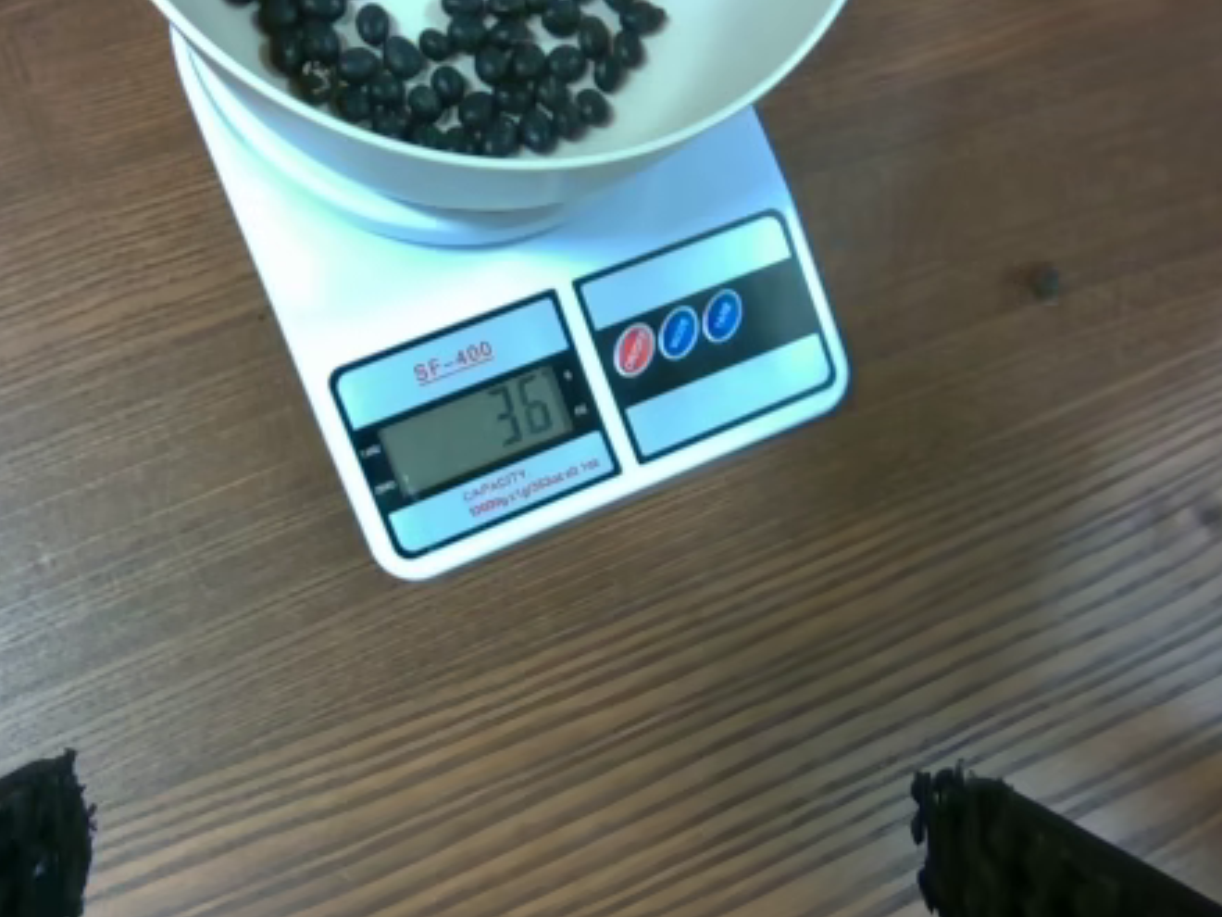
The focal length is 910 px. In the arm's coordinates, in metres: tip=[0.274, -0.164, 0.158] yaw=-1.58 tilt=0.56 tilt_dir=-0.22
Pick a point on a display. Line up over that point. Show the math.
Display: at (504, 420)
Going straight down, the gripper lands at: (447, 666)
Gap right in the image ≈ 0.013 m
Gap up in the image ≈ 0.069 m
Image right, in the arm's axes = (cos(yaw), sin(yaw)) = (cos(-1.58), sin(-1.58)) = (-0.009, -1.000)
Image up, in the arm's axes = (-sin(yaw), cos(yaw)) = (1.000, -0.009)
Move = gap right × image right + gap up × image up = 0.013 × (-0.009, -1.000) + 0.069 × (1.000, -0.009) = (0.069, -0.014) m
New position = tip + move = (0.274, -0.164) + (0.069, -0.014) = (0.343, -0.178) m
Length of the move = √(0.069² + (-0.014)²) = 0.070 m
Lined up before the move (within 0.02 m)? 0.070 ≥ 0.02, so no
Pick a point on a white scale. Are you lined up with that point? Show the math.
White scale: at (545, 368)
Going straight down, the gripper lands at: (447, 666)
Gap right in the image ≈ 0.025 m
Gap up in the image ≈ 0.084 m
Image right, in the arm's axes = (cos(yaw), sin(yaw)) = (cos(-1.58), sin(-1.58)) = (-0.009, -1.000)
Image up, in the arm's axes = (-sin(yaw), cos(yaw)) = (1.000, -0.009)
Move = gap right × image right + gap up × image up = 0.025 × (-0.009, -1.000) + 0.084 × (1.000, -0.009) = (0.084, -0.026) m
New position = tip + move = (0.274, -0.164) + (0.084, -0.026) = (0.358, -0.190) m
Length of the move = √(0.084² + (-0.026)²) = 0.088 m
Lined up (within 0.02 m)? 0.088 ≥ 0.02, so no
